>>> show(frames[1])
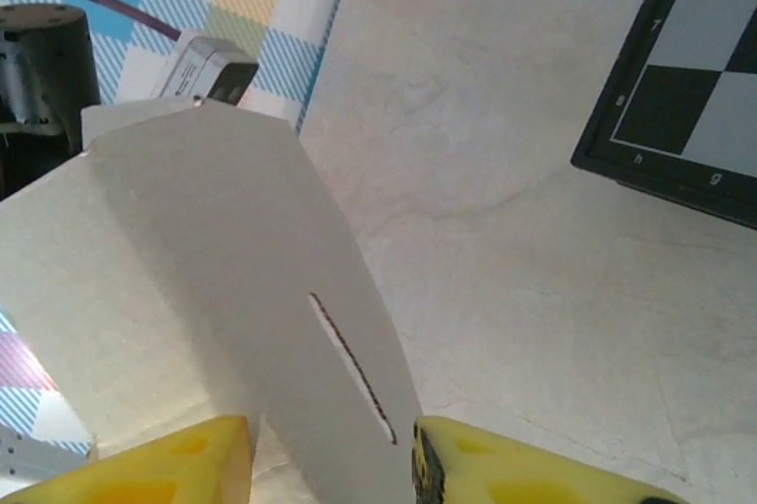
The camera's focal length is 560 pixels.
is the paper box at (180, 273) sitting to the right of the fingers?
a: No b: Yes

a

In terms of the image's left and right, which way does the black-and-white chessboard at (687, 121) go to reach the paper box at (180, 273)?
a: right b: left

b

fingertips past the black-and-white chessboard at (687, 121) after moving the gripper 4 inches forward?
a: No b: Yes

a

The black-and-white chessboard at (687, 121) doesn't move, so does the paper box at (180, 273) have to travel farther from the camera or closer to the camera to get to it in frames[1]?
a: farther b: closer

a

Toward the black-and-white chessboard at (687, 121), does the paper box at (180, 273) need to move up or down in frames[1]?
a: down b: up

b

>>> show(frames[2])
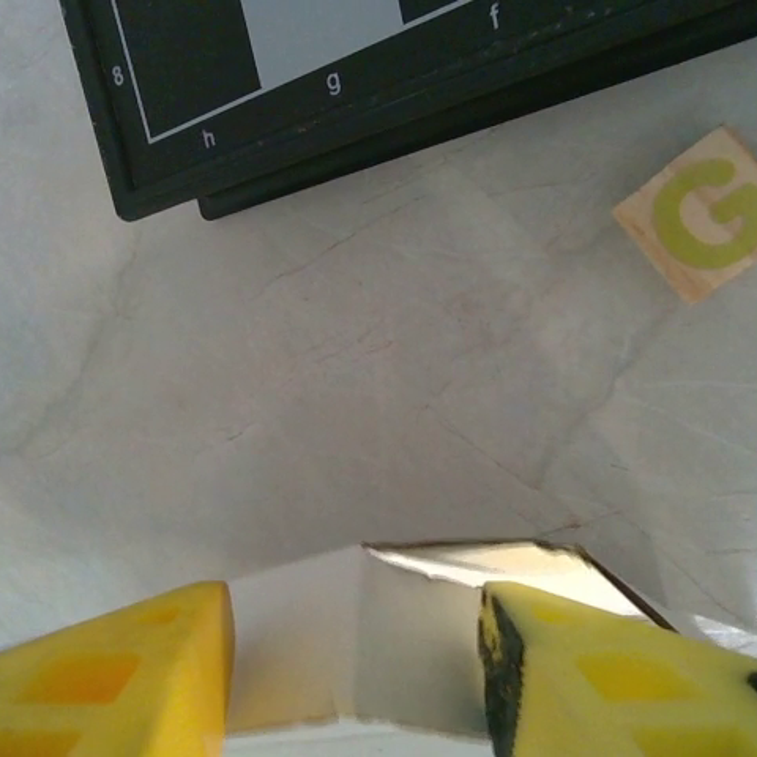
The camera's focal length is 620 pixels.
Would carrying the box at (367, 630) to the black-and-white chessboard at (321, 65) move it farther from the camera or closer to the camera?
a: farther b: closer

a

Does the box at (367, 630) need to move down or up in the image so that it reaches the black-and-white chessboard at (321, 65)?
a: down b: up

b

